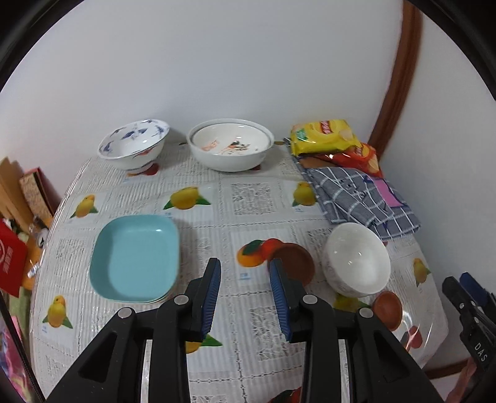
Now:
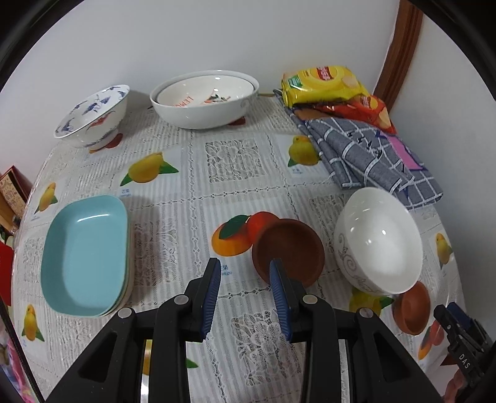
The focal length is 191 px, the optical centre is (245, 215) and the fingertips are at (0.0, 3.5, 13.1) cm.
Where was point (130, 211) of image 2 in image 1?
[178, 230]
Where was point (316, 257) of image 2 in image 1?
[309, 271]
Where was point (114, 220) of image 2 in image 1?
[165, 235]
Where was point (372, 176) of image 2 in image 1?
[353, 215]
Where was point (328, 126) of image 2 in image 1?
[324, 175]
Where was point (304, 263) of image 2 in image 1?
[300, 274]
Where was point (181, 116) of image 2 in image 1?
[212, 160]
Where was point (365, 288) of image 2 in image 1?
[347, 294]
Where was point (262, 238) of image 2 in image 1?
[272, 256]
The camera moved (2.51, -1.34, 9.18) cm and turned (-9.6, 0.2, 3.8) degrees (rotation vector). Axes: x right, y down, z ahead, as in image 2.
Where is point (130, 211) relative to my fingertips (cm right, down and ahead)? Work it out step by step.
Same point in image 1: (178, 230)
Lens distortion: too large to triangulate
Depth ≈ 21.5 cm
Right of the camera ≈ -14.7 cm
Down from the camera ≈ -0.5 cm
Offset = (right, down, depth) − fingertips = (-14.7, -0.5, 21.5) − (0.0, 3.5, 13.1) = (-14.7, -4.0, 8.4) cm
Between the fingers? no
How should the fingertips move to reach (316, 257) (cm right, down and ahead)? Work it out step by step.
Same point in image 1: (309, 271)
Lens distortion: small
With the camera's turn undone = (309, 271) rotated by (9.6, -0.2, -3.8) degrees = (309, 233)
Shift in y = 233 − 257 = -24 px
Pixels from centre = 233 − 215 = 18 px
Depth = (focal length × move down − pixels from centre × move ahead) ÷ shift = (191 × (-1.34) − 18 × 9.18) ÷ (-24) = (-255.94 − 165.24) ÷ (-24) = -421.18 ÷ (-24) = 17.5 cm
Right of the camera ≈ 7.0 cm
Down from the camera ≈ 4.0 cm
Offset = (right, down, depth) − fingertips = (7.0, 4.0, 17.5) − (0.0, 3.5, 13.1) = (7.0, 0.5, 4.4) cm
Between the fingers? no
